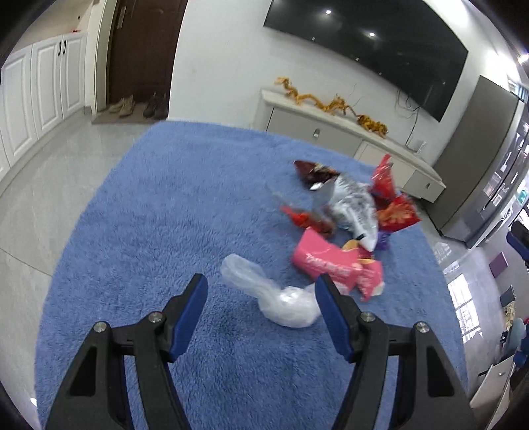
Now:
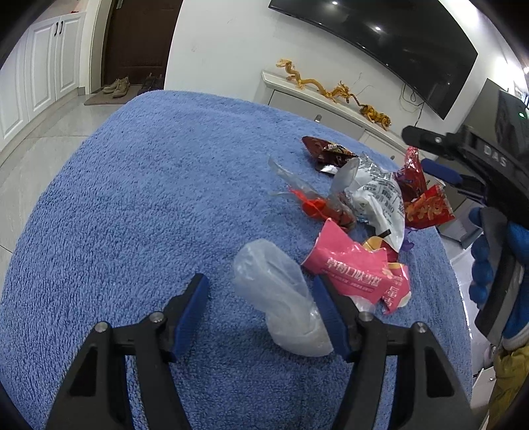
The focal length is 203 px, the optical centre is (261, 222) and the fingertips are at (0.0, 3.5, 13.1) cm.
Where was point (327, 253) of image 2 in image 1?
[307, 252]
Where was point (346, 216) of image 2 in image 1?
[326, 225]
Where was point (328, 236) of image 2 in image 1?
[308, 240]
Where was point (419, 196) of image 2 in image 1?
[389, 204]
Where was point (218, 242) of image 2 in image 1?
[229, 248]
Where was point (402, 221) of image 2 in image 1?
[374, 226]
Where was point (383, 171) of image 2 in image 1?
[360, 186]
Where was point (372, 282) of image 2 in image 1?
[343, 272]
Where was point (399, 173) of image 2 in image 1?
[372, 186]
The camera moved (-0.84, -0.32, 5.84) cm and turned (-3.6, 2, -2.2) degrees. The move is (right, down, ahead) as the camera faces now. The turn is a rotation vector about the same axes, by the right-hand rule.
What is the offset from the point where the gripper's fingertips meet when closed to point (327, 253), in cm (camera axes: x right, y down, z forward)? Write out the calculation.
In image 1: (307, 252)
Lens distortion: small
Without the rotation = (307, 252) rotated by (3.6, -2, 2.2) degrees = (298, 240)
Disparity in x = 298 - 327 = -29 px
Pixels from centre = 298 - 261 = 37 px
Depth = (focal length * move right - pixels from centre * move ahead) / disparity = (203 * (-0.84) - 37 * 5.84) / (-29) = (-170.52 - 216.08) / (-29) = -386.6 / (-29) = 13.3 cm
Right of the camera ≈ 4.5 cm
Down from the camera ≈ 2.1 cm
Offset = (right, down, depth) - fingertips = (4.5, 2.1, 13.3) - (0.0, 3.5, 13.1) = (4.5, -1.4, 0.2) cm
Would the fingertips close on that exact spot? maybe
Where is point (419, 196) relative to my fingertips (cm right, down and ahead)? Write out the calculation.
In image 1: (389, 204)
Lens distortion: too large to triangulate
Depth by eye ≈ 15.7 cm
Right of the camera ≈ 15.8 cm
Down from the camera ≈ -2.6 cm
Offset = (right, down, depth) - fingertips = (15.8, -2.6, 15.7) - (0.0, 3.5, 13.1) = (15.8, -6.1, 2.6) cm
Would the fingertips close on that exact spot? no
